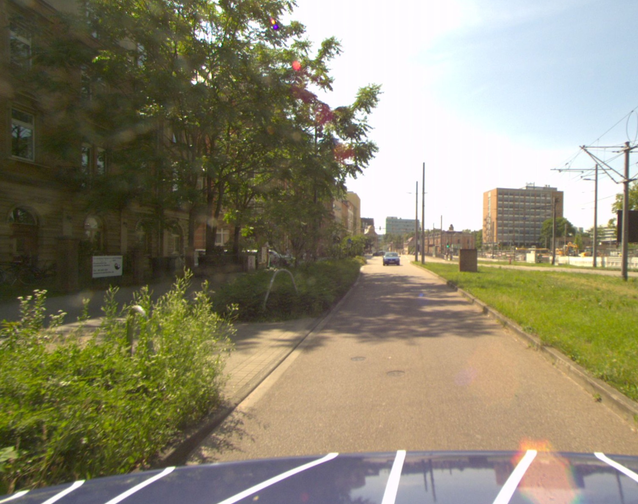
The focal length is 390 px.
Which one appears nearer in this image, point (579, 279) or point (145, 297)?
point (145, 297)

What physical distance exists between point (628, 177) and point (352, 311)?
57.2 ft

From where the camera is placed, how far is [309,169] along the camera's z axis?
17.0 meters

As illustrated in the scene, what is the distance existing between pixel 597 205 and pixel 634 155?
55.9ft

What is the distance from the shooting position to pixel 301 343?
7.23 meters

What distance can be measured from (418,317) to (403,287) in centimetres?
758

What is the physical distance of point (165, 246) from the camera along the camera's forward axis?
1130 inches

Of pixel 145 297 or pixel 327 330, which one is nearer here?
pixel 327 330

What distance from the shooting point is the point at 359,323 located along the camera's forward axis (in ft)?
29.2

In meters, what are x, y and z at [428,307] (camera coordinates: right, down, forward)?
(3.33, 1.66, 11.01)

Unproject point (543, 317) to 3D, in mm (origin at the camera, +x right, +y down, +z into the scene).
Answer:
(5093, 1493, 7798)

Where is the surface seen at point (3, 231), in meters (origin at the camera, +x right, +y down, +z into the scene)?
(-12.13, -0.77, 18.68)

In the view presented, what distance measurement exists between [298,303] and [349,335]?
82.1 inches

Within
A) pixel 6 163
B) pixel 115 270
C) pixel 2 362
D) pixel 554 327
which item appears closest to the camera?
pixel 2 362

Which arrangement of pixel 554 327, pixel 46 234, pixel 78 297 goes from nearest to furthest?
pixel 554 327, pixel 78 297, pixel 46 234

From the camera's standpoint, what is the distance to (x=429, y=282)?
63.6 ft

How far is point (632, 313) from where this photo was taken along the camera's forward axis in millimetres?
8404

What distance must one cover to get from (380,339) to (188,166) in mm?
11802

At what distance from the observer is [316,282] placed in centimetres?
1219

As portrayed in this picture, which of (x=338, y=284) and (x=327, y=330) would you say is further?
(x=338, y=284)

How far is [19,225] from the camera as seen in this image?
64.7 ft

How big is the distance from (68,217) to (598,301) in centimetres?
2326

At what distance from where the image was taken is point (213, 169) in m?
15.4
